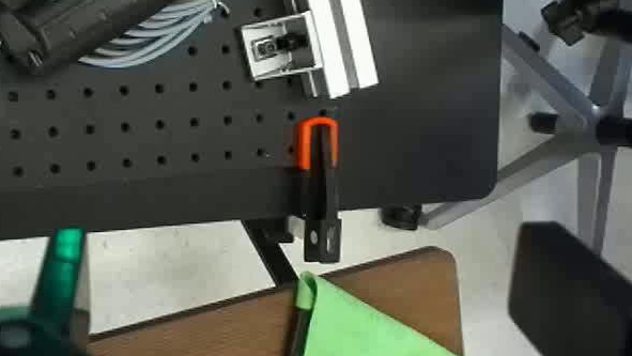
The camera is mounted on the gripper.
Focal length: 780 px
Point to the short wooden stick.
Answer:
I don't see any short wooden stick in this image.
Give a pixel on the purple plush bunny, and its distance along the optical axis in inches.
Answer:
I can't spot any purple plush bunny.
